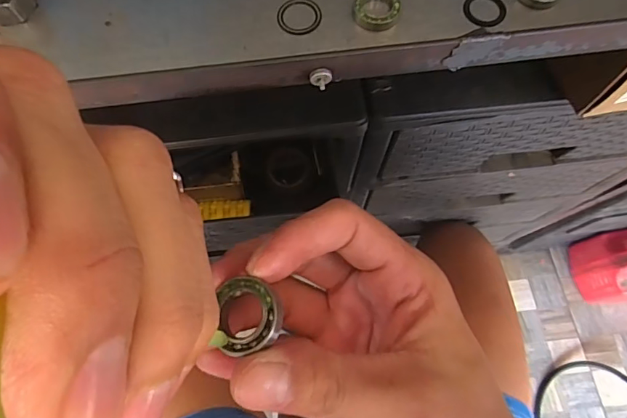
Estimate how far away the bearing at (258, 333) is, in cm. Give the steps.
Endpoints: (248, 275), (248, 355)
Physical size ≈ 2.7 cm
Size in pixels = 355 - 275 = 80 px
Focal length ≈ 460 px
Distance from the camera = focal length * physical size / size in pixels = 460 * 2.7 / 80 = 15.5 cm
